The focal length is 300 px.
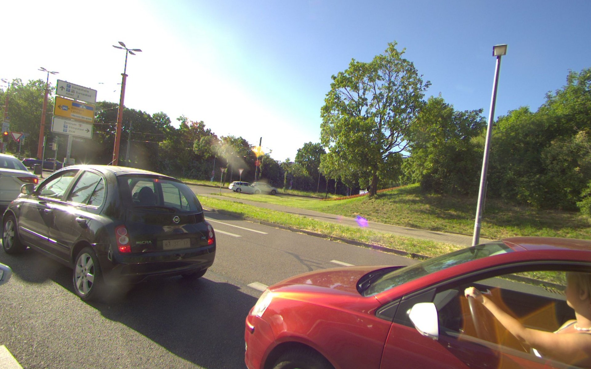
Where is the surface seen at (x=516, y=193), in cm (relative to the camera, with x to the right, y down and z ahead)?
(1285, 6, 1782)

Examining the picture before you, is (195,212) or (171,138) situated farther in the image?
(171,138)

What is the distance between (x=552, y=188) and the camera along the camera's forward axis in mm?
16699

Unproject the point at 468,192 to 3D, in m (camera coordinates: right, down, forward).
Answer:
(11.28, 0.00, 19.98)

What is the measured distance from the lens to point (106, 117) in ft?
203

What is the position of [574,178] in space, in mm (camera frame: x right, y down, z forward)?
(14614, -746, 15996)

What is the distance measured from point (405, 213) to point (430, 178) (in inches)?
193

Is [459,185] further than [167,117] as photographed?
No

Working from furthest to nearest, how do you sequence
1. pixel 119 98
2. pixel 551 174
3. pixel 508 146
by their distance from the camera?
pixel 119 98 > pixel 508 146 > pixel 551 174

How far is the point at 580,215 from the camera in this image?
15316 mm

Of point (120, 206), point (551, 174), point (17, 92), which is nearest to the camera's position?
point (120, 206)

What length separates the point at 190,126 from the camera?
75.9 meters

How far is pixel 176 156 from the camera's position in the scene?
243 ft

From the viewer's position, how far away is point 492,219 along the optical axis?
16.5 m

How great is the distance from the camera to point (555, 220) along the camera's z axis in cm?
1531

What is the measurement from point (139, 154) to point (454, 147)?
6288 cm

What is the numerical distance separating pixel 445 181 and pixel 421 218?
4.42m

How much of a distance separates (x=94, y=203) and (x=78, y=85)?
21320mm

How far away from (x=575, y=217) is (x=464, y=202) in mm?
5213

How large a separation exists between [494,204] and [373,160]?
7.96m

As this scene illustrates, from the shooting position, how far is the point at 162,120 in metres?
72.7

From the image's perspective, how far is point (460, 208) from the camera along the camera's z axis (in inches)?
726
